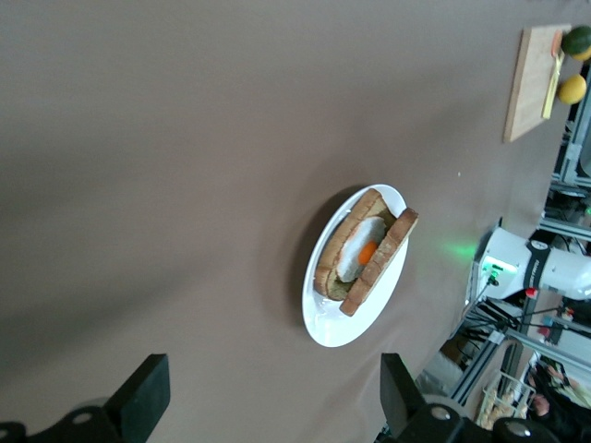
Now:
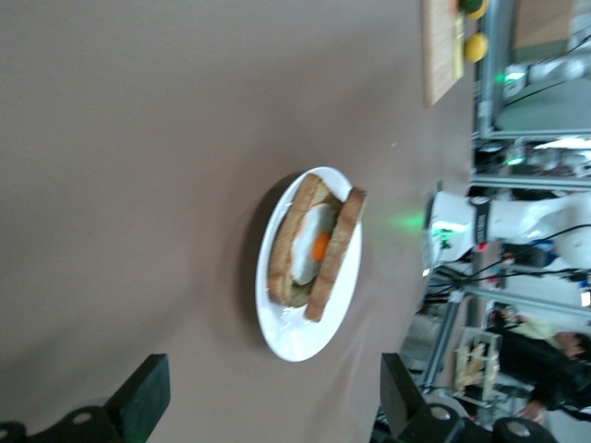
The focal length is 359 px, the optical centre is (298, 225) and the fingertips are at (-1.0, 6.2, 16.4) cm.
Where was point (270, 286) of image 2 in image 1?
[316, 276]
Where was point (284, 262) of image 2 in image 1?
[333, 259]
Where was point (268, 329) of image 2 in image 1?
[307, 312]
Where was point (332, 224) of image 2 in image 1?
[382, 236]
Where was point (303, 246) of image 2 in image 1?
[352, 249]
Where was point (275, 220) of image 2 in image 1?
[334, 221]
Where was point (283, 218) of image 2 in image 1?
[340, 221]
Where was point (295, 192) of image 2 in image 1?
[356, 202]
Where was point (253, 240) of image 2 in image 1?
[312, 234]
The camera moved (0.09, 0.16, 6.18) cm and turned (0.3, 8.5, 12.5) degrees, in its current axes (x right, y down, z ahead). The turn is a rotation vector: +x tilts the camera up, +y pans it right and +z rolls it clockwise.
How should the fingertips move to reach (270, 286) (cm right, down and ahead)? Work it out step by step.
Match in image 1: (316, 276)
Lens distortion: small
Corrected for the turn = (316, 276) rotated by (-0.3, -8.5, -12.5) degrees = (274, 279)
Disparity in y = 279 - 286 = -7 px, too small to triangulate
Estimated depth ≈ 36.3 cm
Right of the camera = (x - centre x) × depth / focal length = (270 - 298) × 36.3 / 359 = -2.8 cm
Down from the camera = (y - centre y) × depth / focal length = (286 - 225) × 36.3 / 359 = 6.2 cm
From the fingertips = (right, down, depth) - fingertips = (-2.8, 6.2, 36.3) - (-1.0, 6.2, 16.4) = (-1.8, 0.0, 19.9) cm
Would the fingertips close on that exact spot? no
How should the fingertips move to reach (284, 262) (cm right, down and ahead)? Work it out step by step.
Match in image 1: (333, 259)
Lens distortion: small
Corrected for the turn = (333, 259) rotated by (-0.3, -8.5, -12.5) degrees = (287, 258)
Disparity in y = 258 - 262 = -4 px, too small to triangulate
Estimated depth ≈ 35.9 cm
Right of the camera = (x - centre x) × depth / focal length = (284 - 298) × 35.9 / 359 = -1.4 cm
Down from the camera = (y - centre y) × depth / focal length = (262 - 225) × 35.9 / 359 = 3.7 cm
From the fingertips = (right, down, depth) - fingertips = (-1.4, 3.7, 35.9) - (-1.0, 6.2, 16.4) = (-0.4, -2.5, 19.5) cm
Would the fingertips close on that exact spot? no
